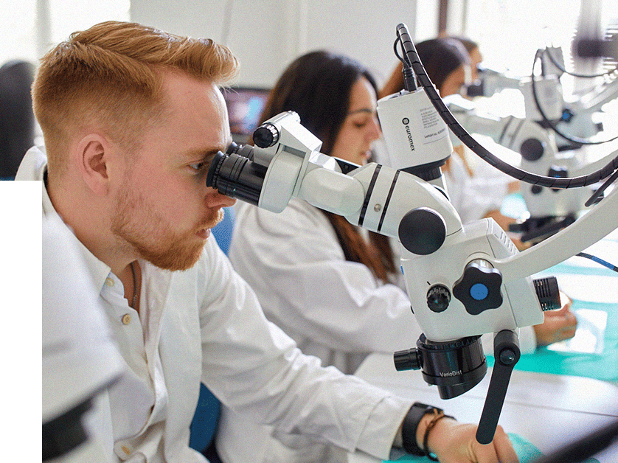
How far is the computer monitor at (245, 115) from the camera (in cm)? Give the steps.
Endpoints: (245, 87), (245, 143)
Real span ≈ 34.2 cm
Span in the image = 143 − 87 = 56 px
Focal length ≈ 620 px
Depth = focal length × real span / span in the image = 620 × 34.2 / 56 = 378.6 cm
